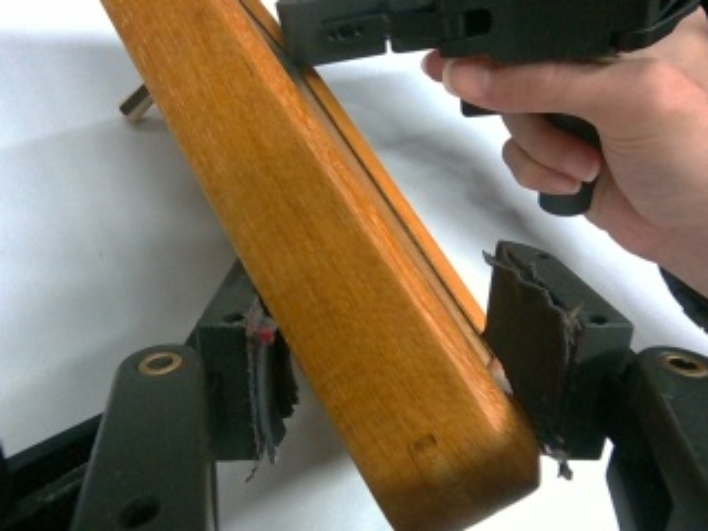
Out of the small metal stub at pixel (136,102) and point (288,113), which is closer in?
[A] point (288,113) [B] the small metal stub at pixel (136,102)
A

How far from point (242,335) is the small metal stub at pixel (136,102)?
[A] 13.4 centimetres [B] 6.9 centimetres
A

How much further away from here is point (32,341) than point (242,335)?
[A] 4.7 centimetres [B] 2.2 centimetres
A

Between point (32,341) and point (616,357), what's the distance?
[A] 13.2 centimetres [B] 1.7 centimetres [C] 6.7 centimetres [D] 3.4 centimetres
A

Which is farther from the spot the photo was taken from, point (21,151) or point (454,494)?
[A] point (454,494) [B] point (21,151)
B

